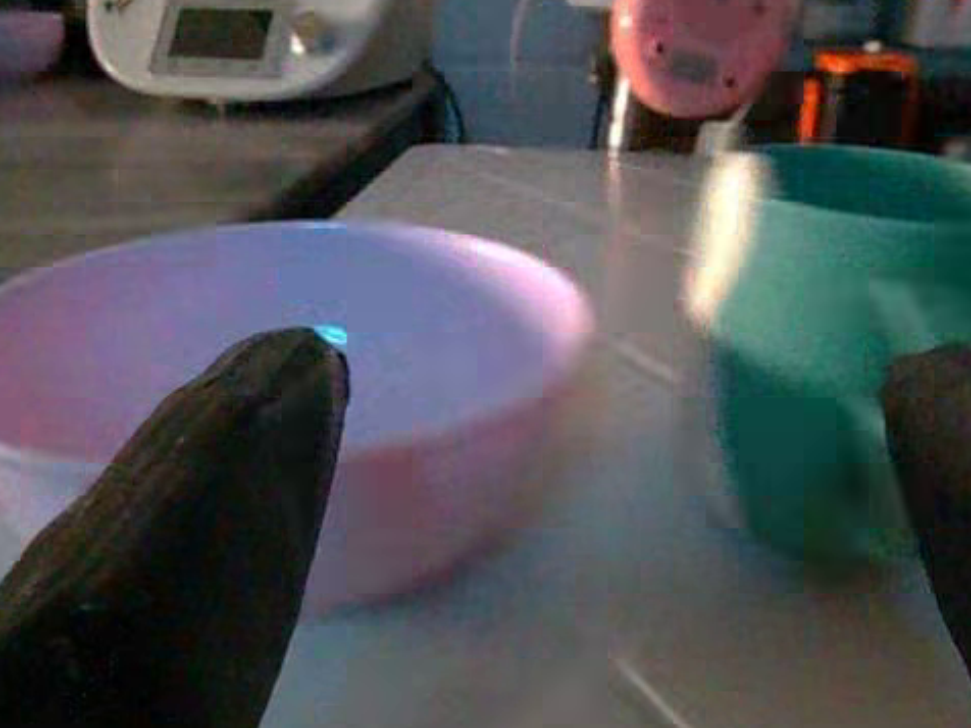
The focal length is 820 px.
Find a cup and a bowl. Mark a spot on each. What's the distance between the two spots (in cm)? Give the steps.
Cup: pixel (843, 262), depth ~ 16.1 cm
Bowl: pixel (445, 451), depth ~ 16.6 cm
Difference in the image plane ~ 8.7 cm
Depth difference = 16.6 - 16.1 = 0.5 cm
Straight-line distance = sqrt(difference in the image plane**2 + depth difference**2) = sqrt(8.7**2 + 0.5**2) = 8.7 cm
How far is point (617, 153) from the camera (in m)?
0.676
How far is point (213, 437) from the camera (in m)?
0.073
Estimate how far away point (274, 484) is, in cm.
7.7
